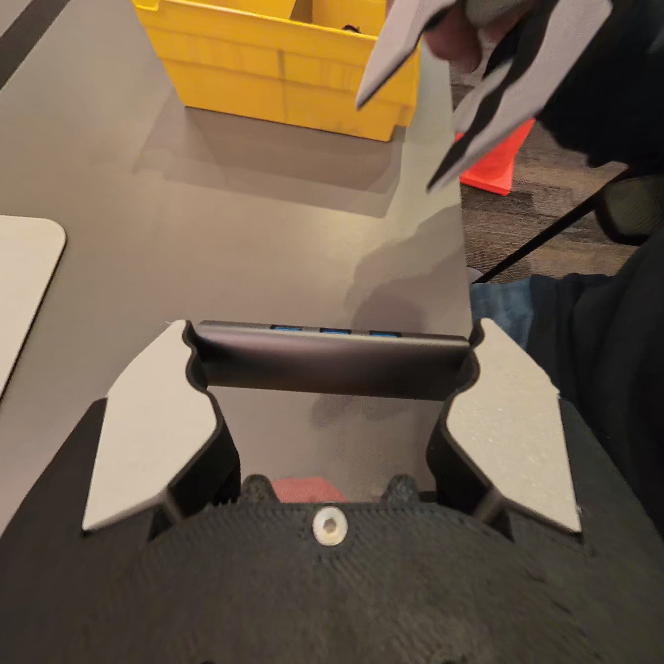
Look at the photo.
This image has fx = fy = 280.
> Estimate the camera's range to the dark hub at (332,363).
11.2 cm
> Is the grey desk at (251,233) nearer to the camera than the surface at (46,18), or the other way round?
the grey desk at (251,233)
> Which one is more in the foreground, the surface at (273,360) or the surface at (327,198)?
the surface at (273,360)
